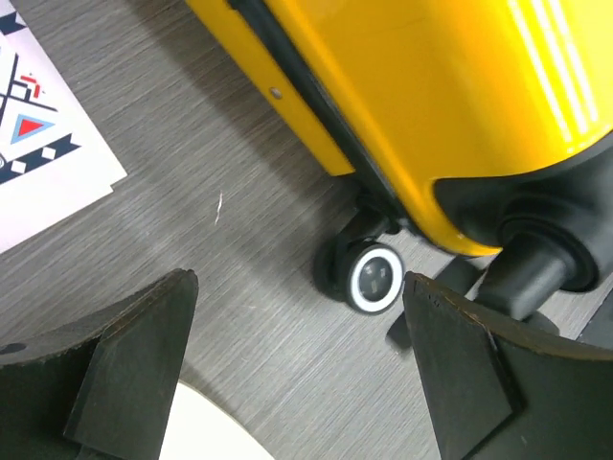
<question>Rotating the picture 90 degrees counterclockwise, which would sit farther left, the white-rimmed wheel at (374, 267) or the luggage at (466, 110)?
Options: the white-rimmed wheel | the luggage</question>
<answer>the luggage</answer>
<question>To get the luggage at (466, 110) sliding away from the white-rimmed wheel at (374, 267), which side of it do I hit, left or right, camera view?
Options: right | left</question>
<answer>left</answer>
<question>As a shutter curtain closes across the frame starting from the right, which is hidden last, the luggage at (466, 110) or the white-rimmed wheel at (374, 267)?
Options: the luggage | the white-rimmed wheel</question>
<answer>the white-rimmed wheel</answer>
